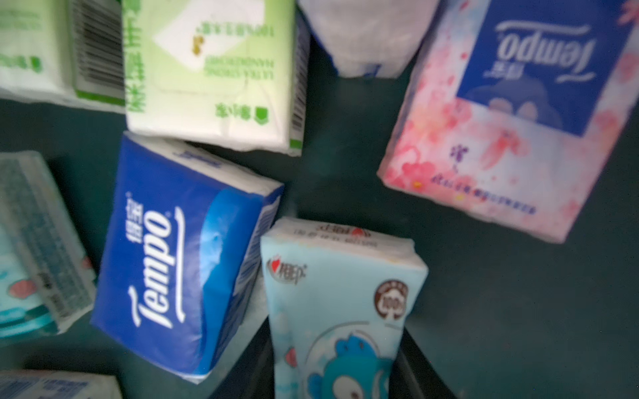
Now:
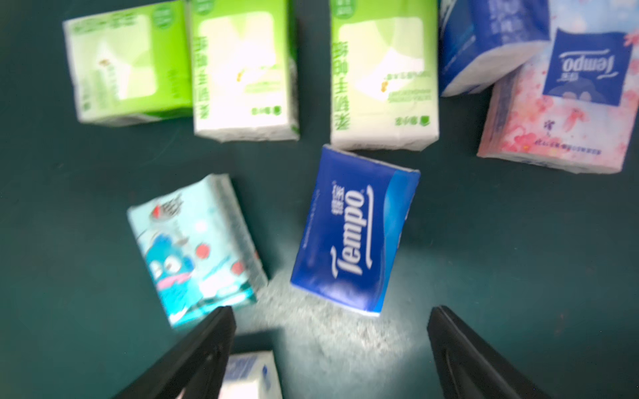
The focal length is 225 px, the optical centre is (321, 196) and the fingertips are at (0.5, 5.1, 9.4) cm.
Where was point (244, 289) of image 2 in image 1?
[36, 316]
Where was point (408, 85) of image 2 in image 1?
[237, 49]
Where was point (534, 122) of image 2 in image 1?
[435, 144]
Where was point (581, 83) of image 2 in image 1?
[525, 86]
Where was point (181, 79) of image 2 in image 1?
out of view
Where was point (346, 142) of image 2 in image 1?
[147, 133]
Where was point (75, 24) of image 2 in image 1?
out of view
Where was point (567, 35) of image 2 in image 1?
out of view
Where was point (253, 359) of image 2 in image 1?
[82, 386]
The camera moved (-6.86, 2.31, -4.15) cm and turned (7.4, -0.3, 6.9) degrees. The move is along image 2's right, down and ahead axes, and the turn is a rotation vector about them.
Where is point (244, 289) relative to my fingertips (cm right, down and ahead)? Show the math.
Match in image 1: (36, 316)
Lens distortion: small
With the camera's turn undone = (36, 316) rotated by (-7.4, 0.3, -6.9) degrees = (32, 393)
Disparity in x = 32 - 244 = -212 px
Pixels from centre = 32 - 321 = -289 px
Depth = (focal length · move right - pixels from centre · move ahead) / disparity = (225 · (-6.86) - (-289) · (-4.15)) / (-212) = (-1543.5 - 1199.35) / (-212) = -2742.85 / (-212) = 12.9 cm
Right of the camera ≈ -4.4 cm
Down from the camera ≈ 5.0 cm
Offset = (right, down, depth) - fingertips = (-4.4, 5.0, 12.9) - (0.5, 5.1, 9.4) = (-4.9, -0.1, 3.5) cm
If I closed now, would that point be between the fingertips? no
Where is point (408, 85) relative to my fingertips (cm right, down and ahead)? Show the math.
Match in image 1: (237, 49)
Lens distortion: small
With the camera's turn undone = (237, 49) rotated by (-7.4, 0.3, -6.9) degrees = (230, 98)
Disparity in x = 230 - 408 = -178 px
Pixels from centre = 230 - 321 = -91 px
Depth = (focal length · move right - pixels from centre · move ahead) / disparity = (225 · (-6.86) - (-91) · (-4.15)) / (-178) = (-1543.5 - 377.65) / (-178) = -1921.15 / (-178) = 10.8 cm
Right of the camera ≈ 4.2 cm
Down from the camera ≈ -5.0 cm
Offset = (right, down, depth) - fingertips = (4.2, -5.0, 10.8) - (0.5, 5.1, 9.4) = (3.7, -10.1, 1.4) cm
If I closed now, would that point be between the fingertips? no
